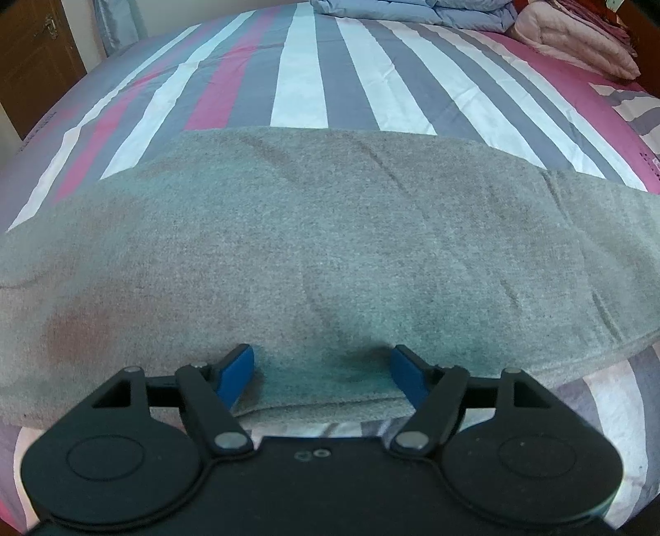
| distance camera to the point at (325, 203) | 0.19 metres. |
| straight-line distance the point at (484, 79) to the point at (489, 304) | 0.37 metres. |
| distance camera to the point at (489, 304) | 0.16 metres. |
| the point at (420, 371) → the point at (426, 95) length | 0.31 metres. |
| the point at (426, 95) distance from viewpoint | 0.29 metres. |
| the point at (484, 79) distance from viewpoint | 0.32 metres. |
